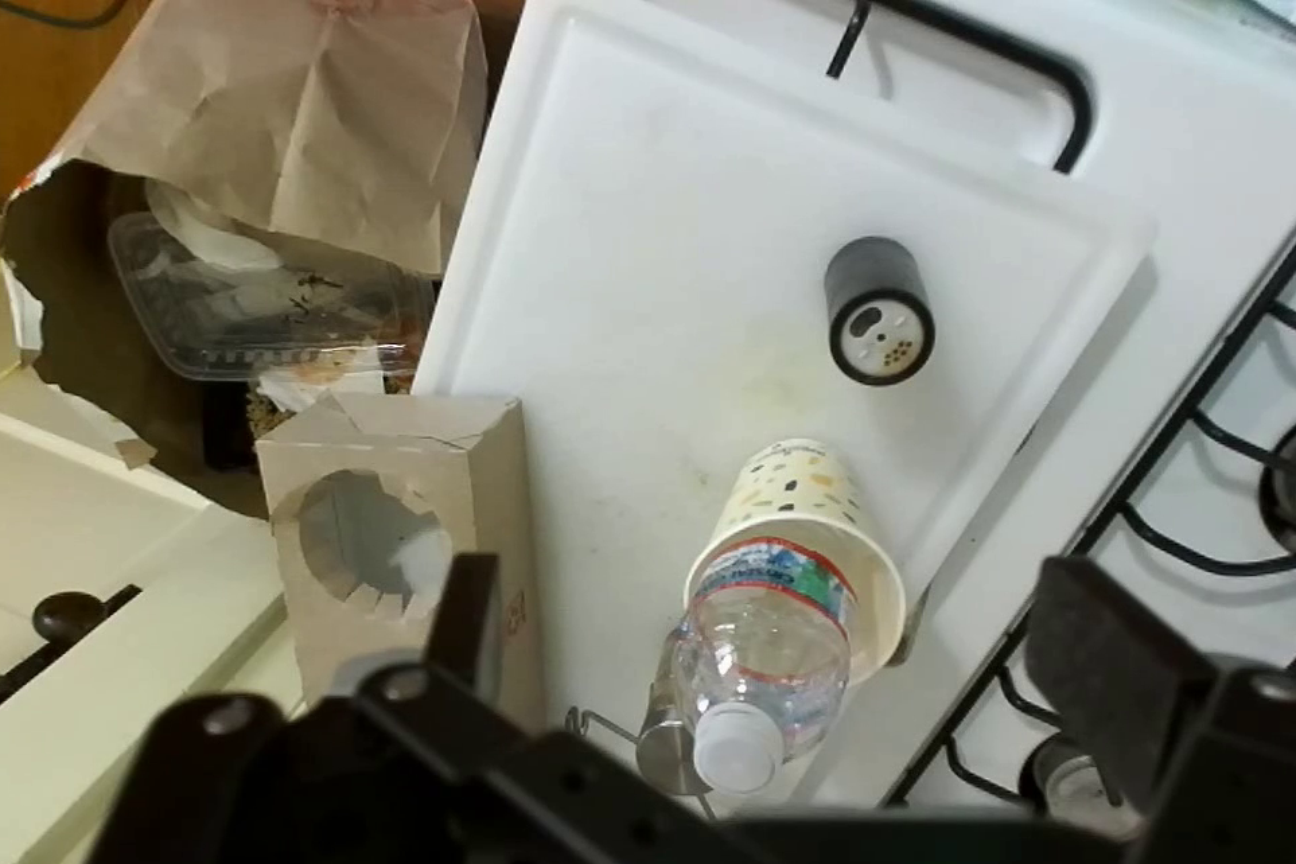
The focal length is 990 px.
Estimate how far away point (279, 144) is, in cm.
64.3
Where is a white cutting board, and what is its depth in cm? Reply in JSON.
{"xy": [685, 172], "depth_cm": 44.5}
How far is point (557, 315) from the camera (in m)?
0.486
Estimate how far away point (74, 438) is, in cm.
112.6
